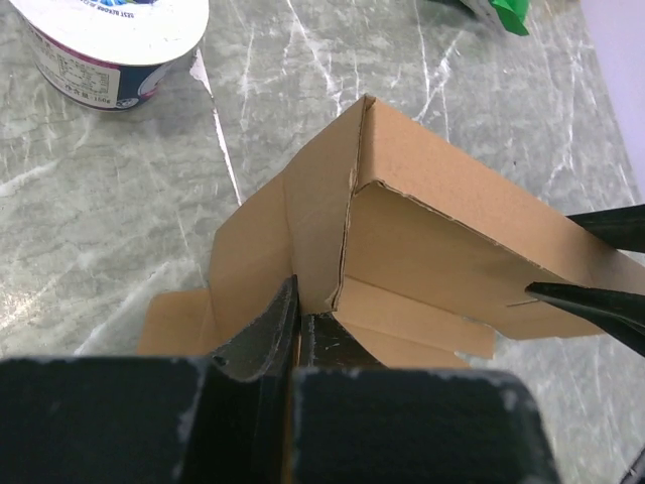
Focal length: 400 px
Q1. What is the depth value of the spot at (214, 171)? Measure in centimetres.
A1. Roughly 22.2cm from the viewpoint.

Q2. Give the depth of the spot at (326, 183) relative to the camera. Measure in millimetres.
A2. I'd say 122mm.

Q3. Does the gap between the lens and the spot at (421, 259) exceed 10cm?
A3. yes

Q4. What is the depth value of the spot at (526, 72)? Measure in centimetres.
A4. The depth is 44.0cm.

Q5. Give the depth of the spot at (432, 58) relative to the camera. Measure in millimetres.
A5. Roughly 351mm from the viewpoint.

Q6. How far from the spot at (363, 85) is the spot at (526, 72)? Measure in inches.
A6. Best guess: 10.1in.

